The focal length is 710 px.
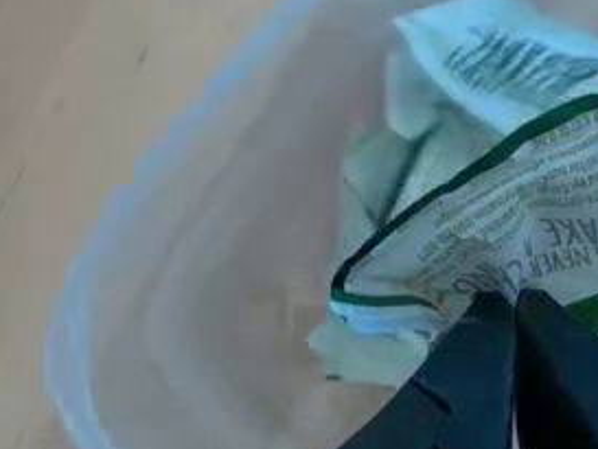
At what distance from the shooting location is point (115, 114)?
6.99 inches

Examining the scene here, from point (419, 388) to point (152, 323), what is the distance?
111 mm

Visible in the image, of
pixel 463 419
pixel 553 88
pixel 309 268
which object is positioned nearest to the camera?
pixel 463 419

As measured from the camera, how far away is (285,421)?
0.17 meters

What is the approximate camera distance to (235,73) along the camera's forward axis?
0.17 metres

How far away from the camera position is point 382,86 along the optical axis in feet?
0.55

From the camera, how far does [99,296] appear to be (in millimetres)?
175

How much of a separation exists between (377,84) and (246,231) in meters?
0.05

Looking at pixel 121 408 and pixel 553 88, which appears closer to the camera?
pixel 553 88

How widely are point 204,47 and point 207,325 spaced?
6.6cm

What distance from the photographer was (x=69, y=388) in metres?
0.18

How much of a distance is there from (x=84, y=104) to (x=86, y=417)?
7.3 cm

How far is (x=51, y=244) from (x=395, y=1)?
0.10 meters

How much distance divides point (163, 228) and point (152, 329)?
0.92 inches

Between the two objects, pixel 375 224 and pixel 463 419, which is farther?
pixel 375 224

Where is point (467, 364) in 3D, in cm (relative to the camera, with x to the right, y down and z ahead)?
(1.9, 1.5, 7.7)

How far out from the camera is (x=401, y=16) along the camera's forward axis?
0.17 metres

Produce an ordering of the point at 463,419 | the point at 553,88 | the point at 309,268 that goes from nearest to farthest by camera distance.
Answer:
the point at 463,419 < the point at 553,88 < the point at 309,268

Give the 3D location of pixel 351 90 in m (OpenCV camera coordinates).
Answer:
(0.013, -0.032, 0.169)

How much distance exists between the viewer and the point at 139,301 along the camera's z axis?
0.17 metres

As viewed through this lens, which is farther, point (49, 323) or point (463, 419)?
point (49, 323)

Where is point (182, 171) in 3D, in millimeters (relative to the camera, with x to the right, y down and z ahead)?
(-26, -13, 174)

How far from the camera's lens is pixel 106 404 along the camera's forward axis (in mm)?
174
